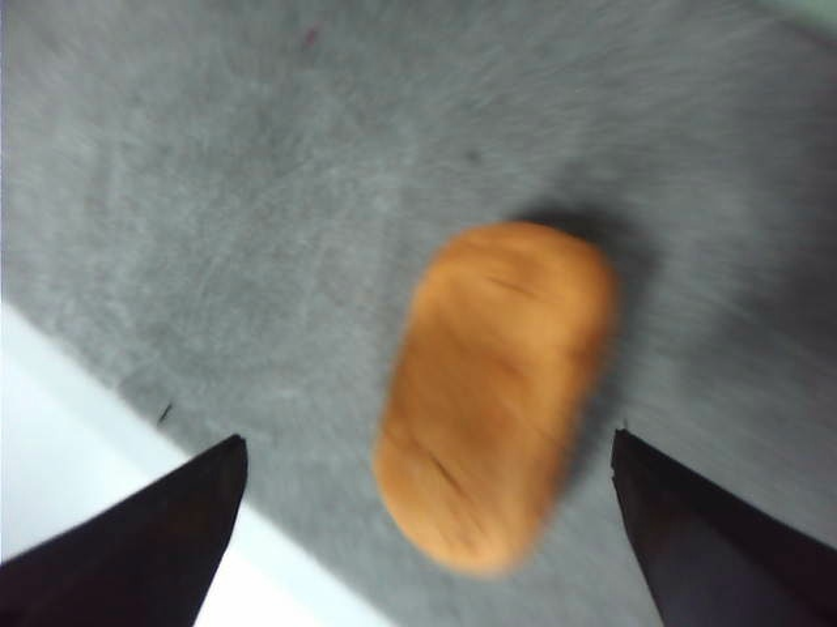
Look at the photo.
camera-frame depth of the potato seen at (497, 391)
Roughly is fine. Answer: It's 13cm away.
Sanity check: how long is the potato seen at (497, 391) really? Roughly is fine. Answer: 8cm, roughly.
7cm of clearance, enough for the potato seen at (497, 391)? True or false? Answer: True
